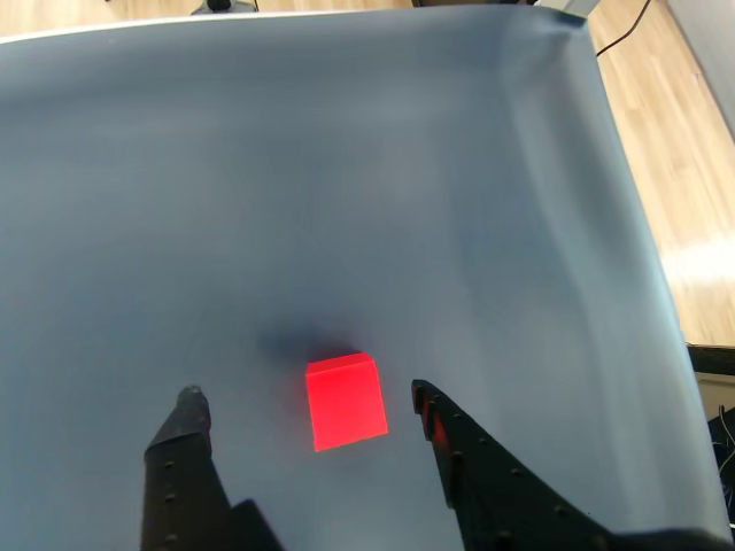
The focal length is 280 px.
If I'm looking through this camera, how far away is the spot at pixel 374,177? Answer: 18.1 centimeters
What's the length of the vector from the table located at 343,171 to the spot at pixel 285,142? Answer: 4.0 centimeters
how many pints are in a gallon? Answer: 8 pints
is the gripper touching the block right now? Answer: no, there's a gap between the block and the fingers on both sides.
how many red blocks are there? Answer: just one
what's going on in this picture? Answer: a red block sits on a blue-grey surface between two black gripper fingers, with a light wood floor visible beyond the edge.
